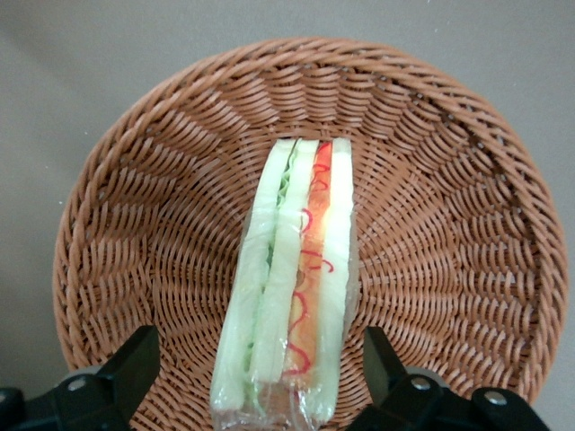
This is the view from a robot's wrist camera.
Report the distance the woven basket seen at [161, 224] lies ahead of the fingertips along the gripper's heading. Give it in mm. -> 81 millimetres along the approach axis.
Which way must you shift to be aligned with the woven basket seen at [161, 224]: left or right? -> Should be left.
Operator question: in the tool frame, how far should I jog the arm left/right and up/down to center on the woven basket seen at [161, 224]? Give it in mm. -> It's 75 millimetres to the left and 37 millimetres up.
